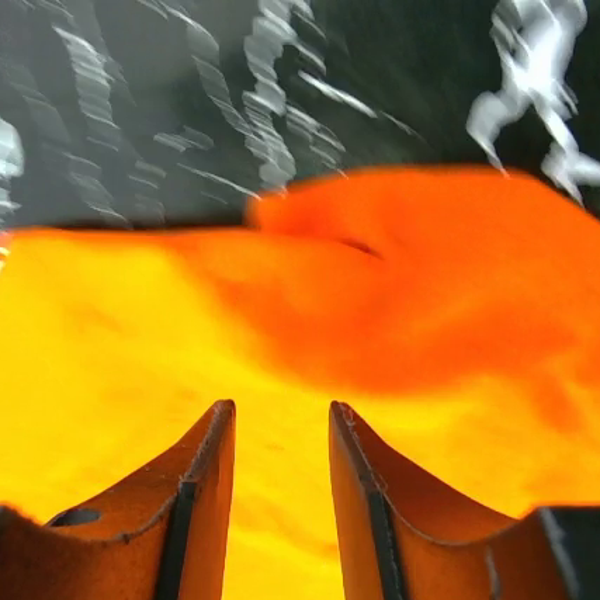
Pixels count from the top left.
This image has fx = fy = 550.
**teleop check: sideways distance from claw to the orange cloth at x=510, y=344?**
Right by 6.3 cm

